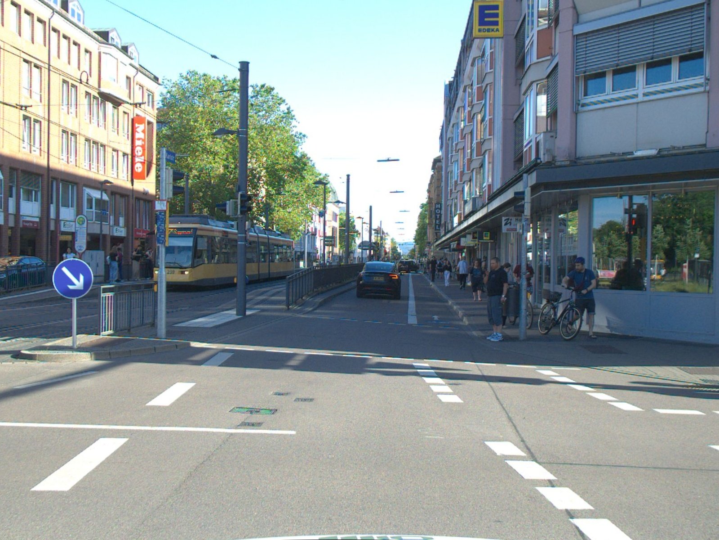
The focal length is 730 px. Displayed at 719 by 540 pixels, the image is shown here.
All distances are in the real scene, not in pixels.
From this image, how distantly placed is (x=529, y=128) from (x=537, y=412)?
52.4 feet

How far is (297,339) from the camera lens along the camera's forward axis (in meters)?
14.3

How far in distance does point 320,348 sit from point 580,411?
5.77m

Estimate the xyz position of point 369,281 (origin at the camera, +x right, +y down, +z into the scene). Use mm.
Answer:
(400, 453, 29193)

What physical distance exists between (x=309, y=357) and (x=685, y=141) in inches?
359

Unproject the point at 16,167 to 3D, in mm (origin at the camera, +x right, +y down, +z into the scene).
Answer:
(-20470, -5820, 42688)

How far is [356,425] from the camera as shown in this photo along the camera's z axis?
705cm

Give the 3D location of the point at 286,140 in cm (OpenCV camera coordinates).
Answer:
(-795, -1349, 7881)

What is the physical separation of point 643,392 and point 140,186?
58.4 metres

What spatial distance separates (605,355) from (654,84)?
6.20 m

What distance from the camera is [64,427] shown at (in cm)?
659

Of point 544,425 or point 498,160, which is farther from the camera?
point 498,160

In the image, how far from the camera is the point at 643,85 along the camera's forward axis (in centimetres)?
1604

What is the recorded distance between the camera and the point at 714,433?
728 cm

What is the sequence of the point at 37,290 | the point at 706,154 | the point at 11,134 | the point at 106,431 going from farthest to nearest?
the point at 11,134 → the point at 37,290 → the point at 706,154 → the point at 106,431

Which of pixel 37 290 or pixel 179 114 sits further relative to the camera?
pixel 179 114

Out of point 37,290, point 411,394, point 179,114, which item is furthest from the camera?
point 179,114

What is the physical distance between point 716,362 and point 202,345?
8809mm

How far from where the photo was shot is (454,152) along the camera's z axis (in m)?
61.8

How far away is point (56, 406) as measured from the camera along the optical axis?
25.0 ft

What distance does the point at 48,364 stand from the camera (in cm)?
1041

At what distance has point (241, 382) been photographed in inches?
369

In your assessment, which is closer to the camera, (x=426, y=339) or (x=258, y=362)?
(x=258, y=362)
